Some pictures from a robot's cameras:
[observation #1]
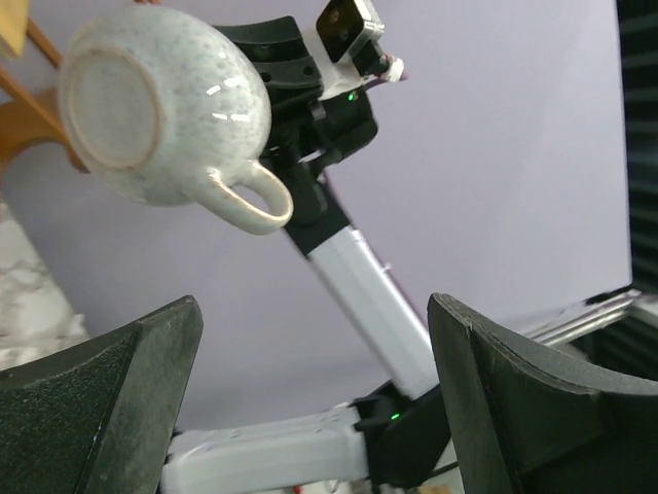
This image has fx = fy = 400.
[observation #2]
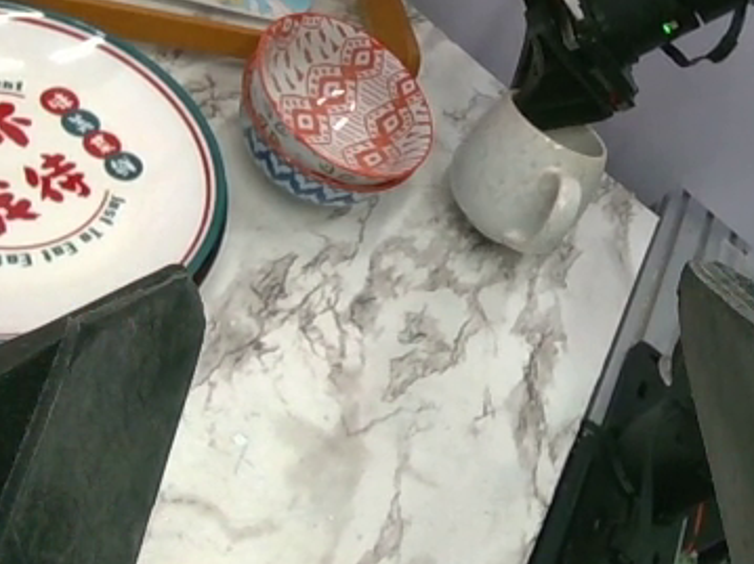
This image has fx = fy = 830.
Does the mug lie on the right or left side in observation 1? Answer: left
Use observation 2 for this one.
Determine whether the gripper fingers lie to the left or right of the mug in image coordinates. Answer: left
